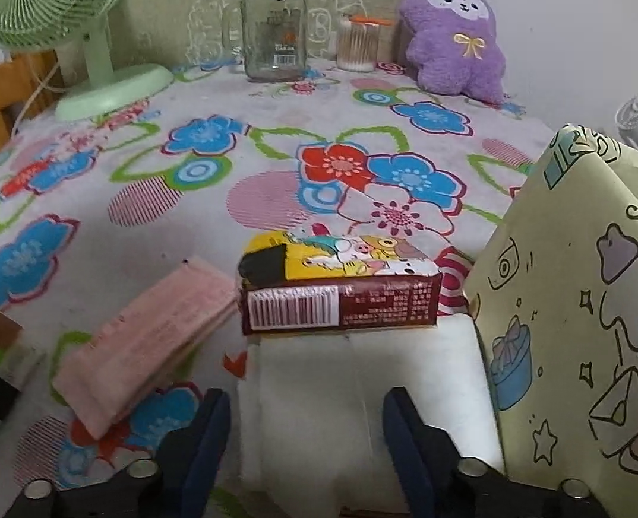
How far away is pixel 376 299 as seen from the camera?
0.122 m

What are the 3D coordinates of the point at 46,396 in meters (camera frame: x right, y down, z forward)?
(-0.121, 0.056, 0.120)

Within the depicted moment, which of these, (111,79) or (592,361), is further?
(111,79)

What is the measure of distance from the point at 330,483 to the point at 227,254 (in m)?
0.124

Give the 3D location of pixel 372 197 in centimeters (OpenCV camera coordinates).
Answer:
(3.3, -3.8, 22.5)

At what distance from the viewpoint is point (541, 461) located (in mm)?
79

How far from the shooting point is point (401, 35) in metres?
0.472

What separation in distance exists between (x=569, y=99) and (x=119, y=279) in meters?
0.761

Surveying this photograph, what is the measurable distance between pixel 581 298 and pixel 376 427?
72 millimetres

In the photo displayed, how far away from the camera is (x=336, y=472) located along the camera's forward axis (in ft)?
0.315

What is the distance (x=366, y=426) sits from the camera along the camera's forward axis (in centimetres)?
10.4

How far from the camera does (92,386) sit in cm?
11.9

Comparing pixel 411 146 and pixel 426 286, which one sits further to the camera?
pixel 411 146

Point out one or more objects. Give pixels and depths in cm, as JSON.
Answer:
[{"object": "yellow-and-maroon pack", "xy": [338, 285], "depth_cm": 12.1}, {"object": "white tissue pack", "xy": [356, 404], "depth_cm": 10.9}]

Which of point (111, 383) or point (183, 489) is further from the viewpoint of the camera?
point (111, 383)

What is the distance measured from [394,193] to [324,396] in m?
0.154

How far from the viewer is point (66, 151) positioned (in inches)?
11.58

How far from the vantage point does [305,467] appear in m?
0.097
